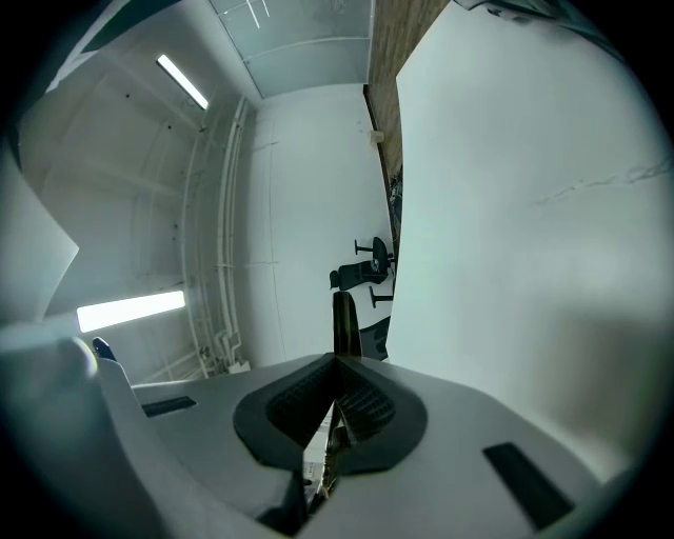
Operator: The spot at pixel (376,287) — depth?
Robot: 242.0 centimeters.
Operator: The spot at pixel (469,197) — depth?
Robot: 16.2 centimeters.
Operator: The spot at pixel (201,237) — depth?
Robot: 215.5 centimeters.
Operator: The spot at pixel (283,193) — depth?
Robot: 250.0 centimeters.
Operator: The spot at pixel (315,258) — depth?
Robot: 251.1 centimeters.
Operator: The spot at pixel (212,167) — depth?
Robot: 230.8 centimeters.
